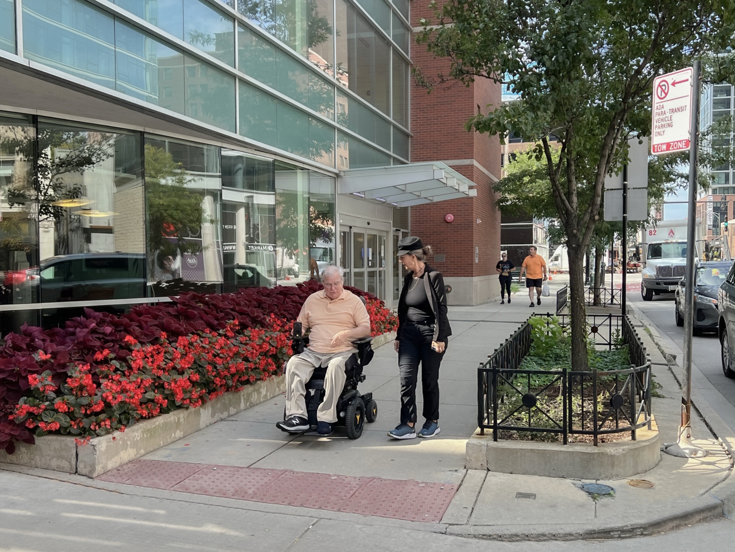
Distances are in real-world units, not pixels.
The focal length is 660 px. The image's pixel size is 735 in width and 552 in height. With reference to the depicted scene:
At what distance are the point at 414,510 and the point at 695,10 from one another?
5.55 m

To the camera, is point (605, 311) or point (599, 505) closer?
point (599, 505)

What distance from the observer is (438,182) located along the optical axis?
49.4 ft

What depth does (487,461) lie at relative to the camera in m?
5.08

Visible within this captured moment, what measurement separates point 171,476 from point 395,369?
4.86m

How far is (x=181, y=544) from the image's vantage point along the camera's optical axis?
154 inches

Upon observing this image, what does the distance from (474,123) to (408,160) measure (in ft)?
43.9

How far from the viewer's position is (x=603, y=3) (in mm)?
6434

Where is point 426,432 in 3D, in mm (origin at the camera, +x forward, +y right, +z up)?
(6031, 537, -1427)

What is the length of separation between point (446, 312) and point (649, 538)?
8.15 ft

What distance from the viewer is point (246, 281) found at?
38.0 ft

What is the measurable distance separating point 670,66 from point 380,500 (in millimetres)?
5687

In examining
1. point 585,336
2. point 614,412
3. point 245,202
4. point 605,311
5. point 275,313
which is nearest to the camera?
point 614,412

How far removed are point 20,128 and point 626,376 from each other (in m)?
7.53

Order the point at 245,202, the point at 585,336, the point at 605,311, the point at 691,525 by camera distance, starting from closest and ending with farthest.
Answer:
the point at 691,525, the point at 585,336, the point at 245,202, the point at 605,311

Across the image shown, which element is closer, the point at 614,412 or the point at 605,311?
the point at 614,412

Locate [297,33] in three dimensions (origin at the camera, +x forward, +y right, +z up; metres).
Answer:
(12.89, -1.36, 4.70)

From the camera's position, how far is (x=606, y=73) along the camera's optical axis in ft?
24.8

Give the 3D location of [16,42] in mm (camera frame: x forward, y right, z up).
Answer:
(6664, -3499, 2320)

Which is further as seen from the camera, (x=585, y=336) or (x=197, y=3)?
(x=197, y=3)

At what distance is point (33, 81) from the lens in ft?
23.7

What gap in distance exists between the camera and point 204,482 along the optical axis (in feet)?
16.2

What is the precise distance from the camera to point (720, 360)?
1110 centimetres
